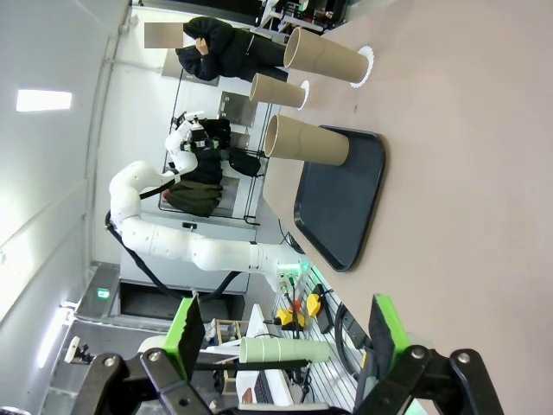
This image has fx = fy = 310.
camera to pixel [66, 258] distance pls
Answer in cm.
315.4 centimeters

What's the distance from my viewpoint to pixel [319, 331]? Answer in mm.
937 millimeters

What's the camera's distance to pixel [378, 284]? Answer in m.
0.472 meters

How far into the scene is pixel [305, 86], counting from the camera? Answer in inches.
35.8 inches

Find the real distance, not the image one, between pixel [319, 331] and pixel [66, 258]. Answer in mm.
3475 millimeters

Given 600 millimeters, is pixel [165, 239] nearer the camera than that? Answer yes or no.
no

